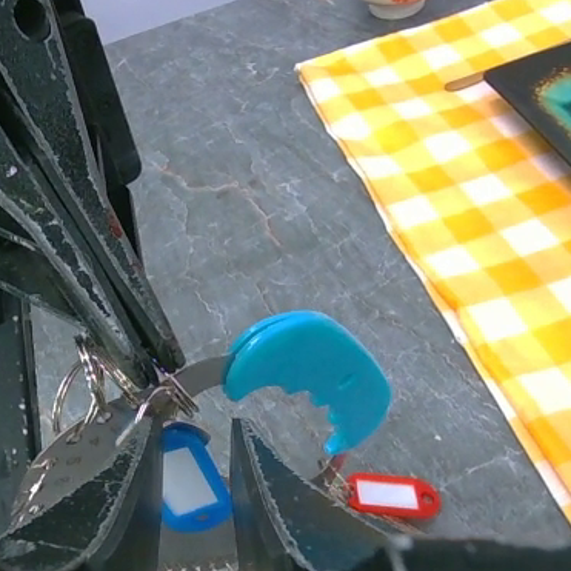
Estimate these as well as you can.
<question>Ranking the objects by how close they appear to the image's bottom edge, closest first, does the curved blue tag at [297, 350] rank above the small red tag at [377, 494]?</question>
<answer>no</answer>
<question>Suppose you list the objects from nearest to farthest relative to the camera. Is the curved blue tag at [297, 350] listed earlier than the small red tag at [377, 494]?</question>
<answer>yes</answer>
